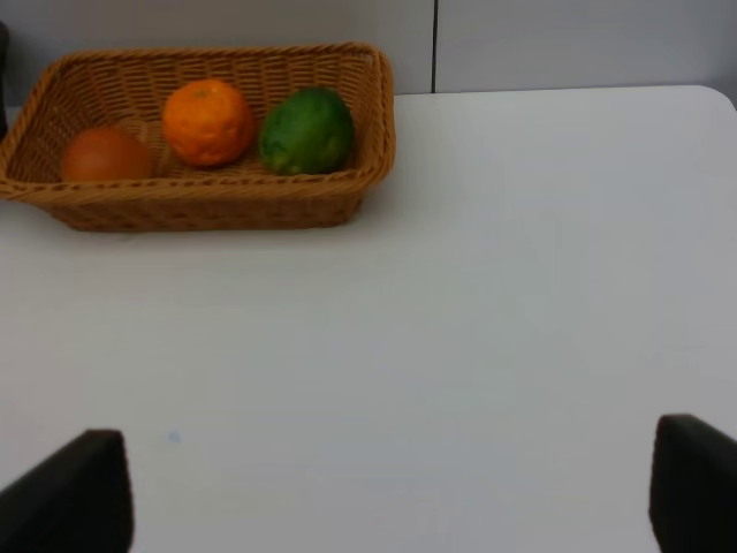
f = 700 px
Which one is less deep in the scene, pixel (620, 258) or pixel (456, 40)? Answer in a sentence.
Weighing pixel (620, 258) against pixel (456, 40) for camera distance, the nearer is pixel (620, 258).

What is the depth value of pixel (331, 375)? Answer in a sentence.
The range from the camera to pixel (331, 375) is 45.0 cm.

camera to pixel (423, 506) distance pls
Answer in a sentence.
By my estimate, pixel (423, 506) is 38.9 cm from the camera.

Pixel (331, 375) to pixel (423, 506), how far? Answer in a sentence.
The vector from pixel (331, 375) to pixel (423, 506) has a length of 10.3 cm.

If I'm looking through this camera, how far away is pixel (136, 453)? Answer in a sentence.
The photo places pixel (136, 453) at a depth of 41.8 cm.

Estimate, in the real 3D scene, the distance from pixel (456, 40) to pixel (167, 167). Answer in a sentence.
Taking depth into account, pixel (456, 40) and pixel (167, 167) are 27.2 cm apart.

